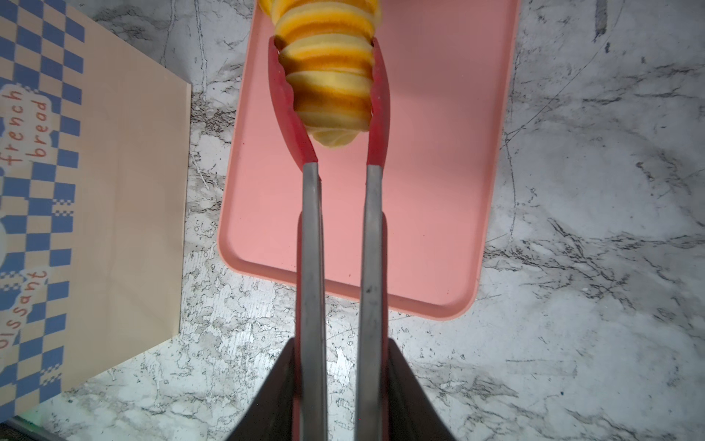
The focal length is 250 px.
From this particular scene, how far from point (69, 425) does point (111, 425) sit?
0.206ft

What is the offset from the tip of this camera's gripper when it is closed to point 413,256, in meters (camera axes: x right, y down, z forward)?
(0.072, -0.009, 0.151)

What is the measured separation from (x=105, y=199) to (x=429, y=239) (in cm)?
29.5

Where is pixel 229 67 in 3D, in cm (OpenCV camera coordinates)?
(-13.3, -16.1, 29.3)

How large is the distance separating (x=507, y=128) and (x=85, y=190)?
14.83 inches

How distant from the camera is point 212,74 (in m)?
0.296

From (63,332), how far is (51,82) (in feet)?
0.576

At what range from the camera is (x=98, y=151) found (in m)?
0.208

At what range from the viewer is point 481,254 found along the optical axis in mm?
225

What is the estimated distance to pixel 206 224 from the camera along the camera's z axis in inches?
11.37

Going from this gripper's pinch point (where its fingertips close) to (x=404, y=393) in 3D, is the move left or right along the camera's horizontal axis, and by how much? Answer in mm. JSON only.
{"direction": "right", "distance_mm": 18}

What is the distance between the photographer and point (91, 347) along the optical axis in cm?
20.7

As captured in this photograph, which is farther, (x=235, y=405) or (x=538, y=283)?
(x=235, y=405)

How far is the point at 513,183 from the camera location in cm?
23.7

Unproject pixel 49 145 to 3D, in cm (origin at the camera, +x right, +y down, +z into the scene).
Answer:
(-21.3, -4.5, 17.9)

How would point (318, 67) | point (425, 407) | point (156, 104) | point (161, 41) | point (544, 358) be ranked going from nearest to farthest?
point (425, 407)
point (318, 67)
point (544, 358)
point (156, 104)
point (161, 41)

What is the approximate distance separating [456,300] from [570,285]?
10.0 cm

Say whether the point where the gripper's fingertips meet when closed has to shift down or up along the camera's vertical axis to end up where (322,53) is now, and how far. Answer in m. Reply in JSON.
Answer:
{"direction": "up", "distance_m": 0.119}

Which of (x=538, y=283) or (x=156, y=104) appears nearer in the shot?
(x=538, y=283)

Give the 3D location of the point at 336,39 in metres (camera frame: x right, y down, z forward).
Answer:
(-0.003, -0.074, 0.113)

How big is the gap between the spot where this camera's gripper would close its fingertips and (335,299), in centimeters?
16.9

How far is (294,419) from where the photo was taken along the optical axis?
0.238 feet

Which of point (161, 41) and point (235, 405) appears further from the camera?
point (161, 41)

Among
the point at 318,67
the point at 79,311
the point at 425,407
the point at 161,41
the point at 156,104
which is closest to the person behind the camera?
the point at 425,407

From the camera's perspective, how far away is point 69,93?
0.189 m

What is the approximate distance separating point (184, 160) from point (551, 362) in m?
0.426

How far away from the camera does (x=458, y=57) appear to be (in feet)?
0.806
